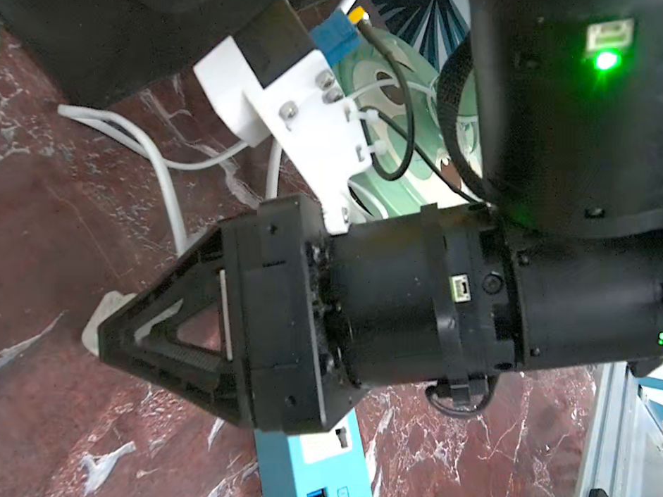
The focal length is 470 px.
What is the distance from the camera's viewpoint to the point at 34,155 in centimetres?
23.6

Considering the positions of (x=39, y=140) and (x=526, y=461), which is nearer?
(x=39, y=140)

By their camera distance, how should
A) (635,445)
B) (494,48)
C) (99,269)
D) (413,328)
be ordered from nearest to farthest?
(494,48) → (413,328) → (99,269) → (635,445)

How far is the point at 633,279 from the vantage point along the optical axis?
13.3 cm

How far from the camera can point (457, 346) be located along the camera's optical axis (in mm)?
145

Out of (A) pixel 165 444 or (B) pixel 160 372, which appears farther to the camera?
(A) pixel 165 444

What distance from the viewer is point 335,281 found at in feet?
0.508

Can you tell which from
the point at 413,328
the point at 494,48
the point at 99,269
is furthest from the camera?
the point at 99,269

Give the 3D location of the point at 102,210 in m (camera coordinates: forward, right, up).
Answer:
(0.248, -0.120, 0.018)

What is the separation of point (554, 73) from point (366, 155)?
94 mm

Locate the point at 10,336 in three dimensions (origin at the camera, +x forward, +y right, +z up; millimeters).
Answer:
(203, -138, -36)

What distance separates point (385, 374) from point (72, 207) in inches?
7.08

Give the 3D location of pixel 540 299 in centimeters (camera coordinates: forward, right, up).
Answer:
(13.8, 6.1, -1.4)

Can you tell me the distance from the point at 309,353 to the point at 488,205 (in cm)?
7.4

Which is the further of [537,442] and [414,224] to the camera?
[537,442]

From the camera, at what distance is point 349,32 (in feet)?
0.618

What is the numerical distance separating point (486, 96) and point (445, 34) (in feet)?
1.642

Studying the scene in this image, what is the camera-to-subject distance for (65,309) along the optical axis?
0.220 metres

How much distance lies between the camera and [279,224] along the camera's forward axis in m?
0.138

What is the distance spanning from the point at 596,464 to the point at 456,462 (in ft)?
0.739

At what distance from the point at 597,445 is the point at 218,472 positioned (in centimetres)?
43.0

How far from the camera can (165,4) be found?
0.589 ft

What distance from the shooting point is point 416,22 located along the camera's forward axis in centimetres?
57.4
